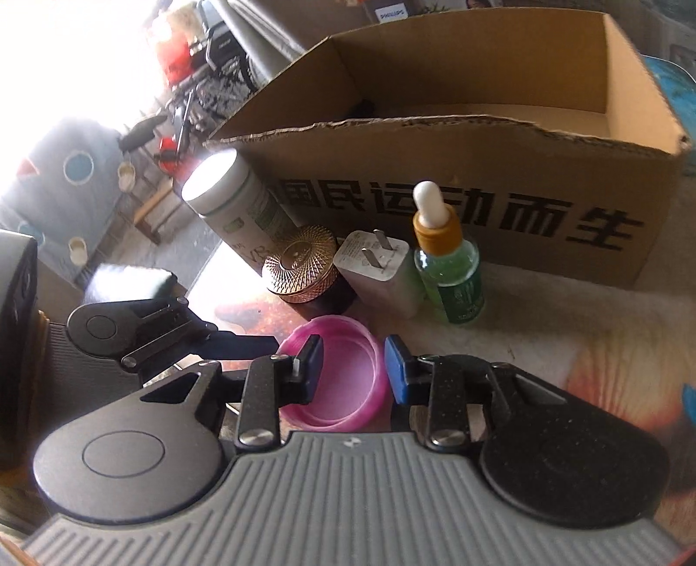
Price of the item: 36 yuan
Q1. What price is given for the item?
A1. The given price is 36 yuan.

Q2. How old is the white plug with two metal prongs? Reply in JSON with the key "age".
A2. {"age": "can't tell from the photo"}

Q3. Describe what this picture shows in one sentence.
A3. A black gripper reaches toward a round pink item on a table, with a dropper bottle, a charger plug, a gold-lidded jar, a white bottle and an open cardboard box behind it.

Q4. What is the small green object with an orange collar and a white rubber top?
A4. A dropper bottle

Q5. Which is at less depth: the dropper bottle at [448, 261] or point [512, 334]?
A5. The dropper bottle at [448, 261].

